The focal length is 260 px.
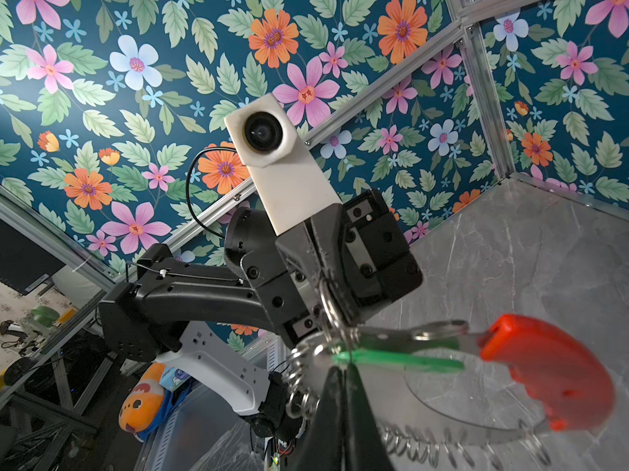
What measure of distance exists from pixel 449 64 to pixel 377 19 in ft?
0.677

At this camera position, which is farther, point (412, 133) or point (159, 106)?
point (412, 133)

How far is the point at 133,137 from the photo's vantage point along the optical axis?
61.6 cm

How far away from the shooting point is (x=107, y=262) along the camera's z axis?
73.0cm

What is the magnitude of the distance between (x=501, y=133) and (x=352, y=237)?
727 millimetres

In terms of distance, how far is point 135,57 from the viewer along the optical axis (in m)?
0.557

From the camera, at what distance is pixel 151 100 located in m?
0.591

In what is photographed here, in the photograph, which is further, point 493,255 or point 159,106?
point 159,106

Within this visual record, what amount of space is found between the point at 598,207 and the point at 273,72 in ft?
2.402

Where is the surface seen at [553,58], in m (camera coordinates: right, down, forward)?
(0.439, -0.306, 0.433)

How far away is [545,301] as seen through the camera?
0.431 meters

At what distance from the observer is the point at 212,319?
310 millimetres

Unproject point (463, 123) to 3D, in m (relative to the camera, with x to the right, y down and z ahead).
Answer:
(0.406, -0.285, 0.672)

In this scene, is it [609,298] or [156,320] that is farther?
[609,298]

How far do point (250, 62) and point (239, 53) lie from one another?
0.99 inches

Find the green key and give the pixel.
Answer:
(403, 362)

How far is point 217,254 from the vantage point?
756 millimetres

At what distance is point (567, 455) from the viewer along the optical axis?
1.010ft
